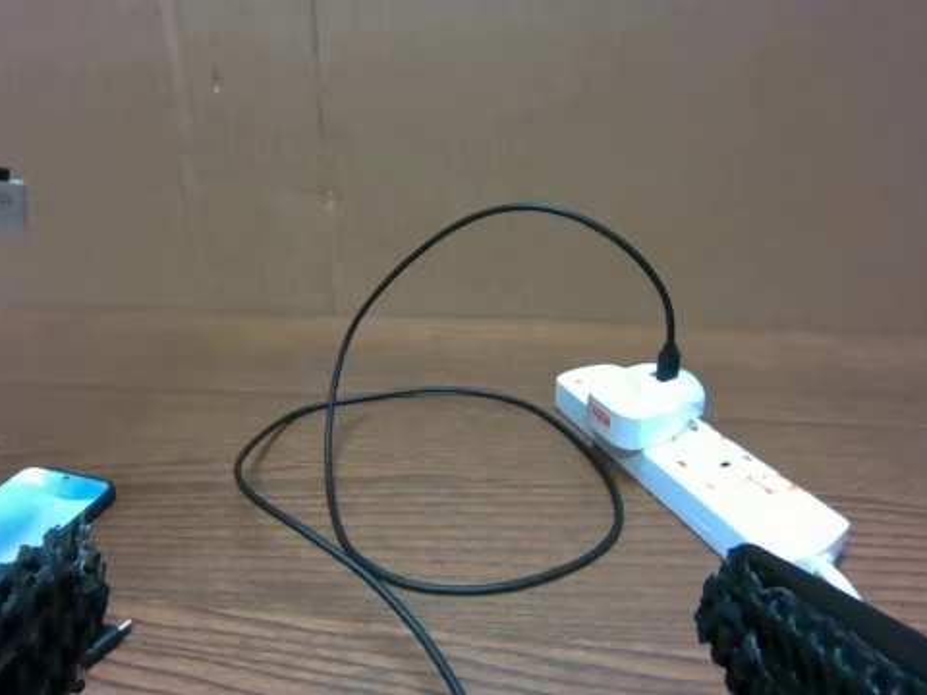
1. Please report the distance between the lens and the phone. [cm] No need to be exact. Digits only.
38
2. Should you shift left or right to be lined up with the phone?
left
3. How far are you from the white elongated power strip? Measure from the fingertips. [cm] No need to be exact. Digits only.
30
